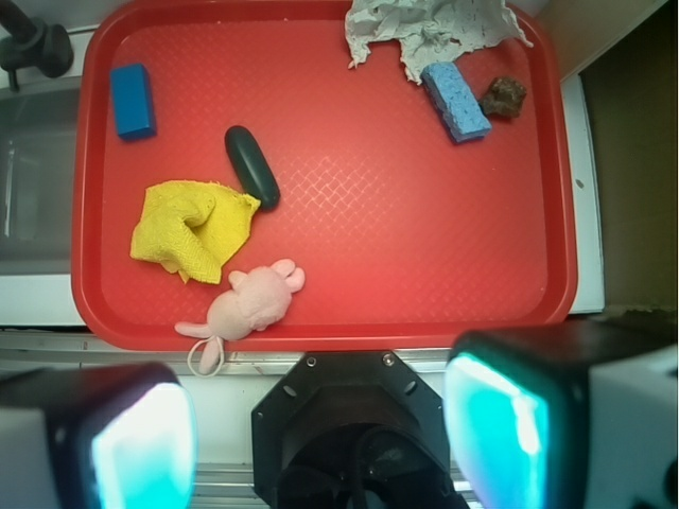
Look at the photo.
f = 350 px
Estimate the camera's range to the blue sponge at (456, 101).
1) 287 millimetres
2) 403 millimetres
1

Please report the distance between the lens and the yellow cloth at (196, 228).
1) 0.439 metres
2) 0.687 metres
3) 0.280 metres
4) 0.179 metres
3

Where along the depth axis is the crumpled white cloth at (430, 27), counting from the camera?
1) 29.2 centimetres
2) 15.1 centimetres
1

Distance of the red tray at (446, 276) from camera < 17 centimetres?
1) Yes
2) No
2

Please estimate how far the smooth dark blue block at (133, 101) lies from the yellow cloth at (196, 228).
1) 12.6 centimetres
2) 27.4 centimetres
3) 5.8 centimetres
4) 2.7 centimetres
1

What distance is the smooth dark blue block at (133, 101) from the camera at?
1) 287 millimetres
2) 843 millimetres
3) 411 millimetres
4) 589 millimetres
1

